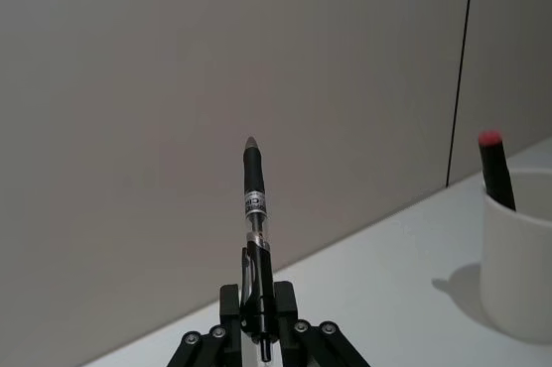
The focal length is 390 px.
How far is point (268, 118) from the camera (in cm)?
33.3
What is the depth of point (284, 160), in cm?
35.5
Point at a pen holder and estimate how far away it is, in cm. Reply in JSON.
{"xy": [519, 267], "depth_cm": 27.4}
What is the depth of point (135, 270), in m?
0.307
